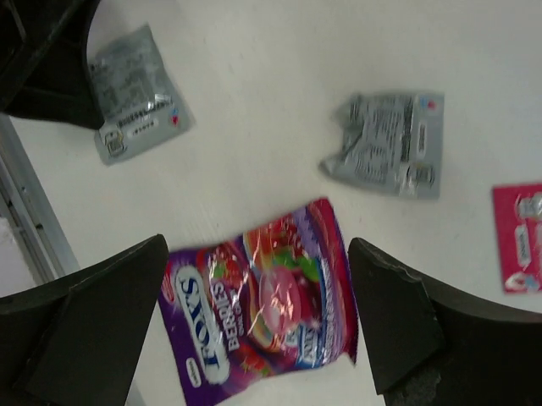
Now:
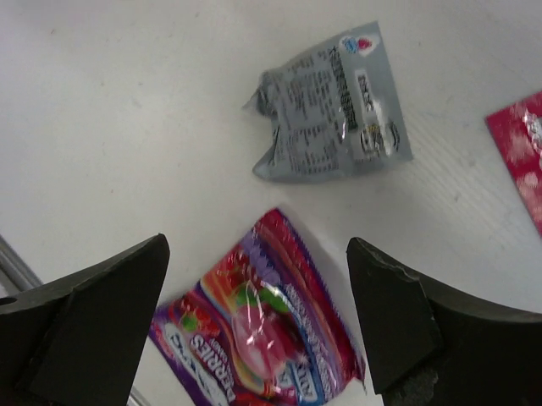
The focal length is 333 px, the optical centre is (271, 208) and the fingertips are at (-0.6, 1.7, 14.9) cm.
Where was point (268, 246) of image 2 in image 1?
[316, 224]
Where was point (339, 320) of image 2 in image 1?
[353, 300]
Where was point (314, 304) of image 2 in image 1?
[337, 282]
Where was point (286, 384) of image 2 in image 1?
[292, 343]
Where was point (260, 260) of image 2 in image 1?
[307, 232]
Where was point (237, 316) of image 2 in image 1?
[269, 274]
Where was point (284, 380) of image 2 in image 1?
[291, 339]
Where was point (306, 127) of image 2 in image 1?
[373, 145]
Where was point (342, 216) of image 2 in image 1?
[371, 222]
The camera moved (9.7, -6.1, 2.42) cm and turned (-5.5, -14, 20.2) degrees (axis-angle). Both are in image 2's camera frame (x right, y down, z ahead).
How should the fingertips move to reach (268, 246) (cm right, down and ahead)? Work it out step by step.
In image 1: (316, 224)
Lens distortion: small
With the camera's turn undone = (316, 224) rotated by (5.5, 14, -20.2) degrees = (399, 160)
Shift in x = 399 - 268 = 131 px
Pixels from centre = 399 - 271 = 128 px
Depth = (focal length · move right - pixels from centre · move ahead) / shift = (333 · 9.7 - 128 · 2.42) / 131 = (3230.1 - 309.76) / 131 = 2920.34 / 131 = 22.3 cm
Right of the camera = (x - centre x) · depth / focal length = (268 - 271) · 22.3 / 333 = -0.2 cm
Down from the camera = (y - centre y) · depth / focal length = (246 - 208) · 22.3 / 333 = 2.5 cm
From the fingertips = (right, down, depth) - fingertips = (-0.2, 2.5, 22.3) - (-0.6, 1.7, 14.9) = (0.4, 0.8, 7.4) cm
Between the fingers? no
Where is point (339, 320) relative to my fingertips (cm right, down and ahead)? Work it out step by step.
In image 1: (353, 300)
Lens distortion: small
With the camera's turn undone = (353, 300) rotated by (5.5, 14, -20.2) degrees = (467, 223)
Shift in x = 467 - 339 = 128 px
Pixels from centre = 467 - 271 = 196 px
Depth = (focal length · move right - pixels from centre · move ahead) / shift = (333 · 9.7 - 196 · 2.42) / 128 = (3230.1 - 474.32) / 128 = 2755.78 / 128 = 21.5 cm
Right of the camera = (x - centre x) · depth / focal length = (339 - 271) · 21.5 / 333 = 4.4 cm
Down from the camera = (y - centre y) · depth / focal length = (320 - 208) · 21.5 / 333 = 7.2 cm
From the fingertips = (right, down, depth) - fingertips = (4.4, 7.2, 21.5) - (-0.6, 1.7, 14.9) = (5.0, 5.5, 6.6) cm
Between the fingers? no
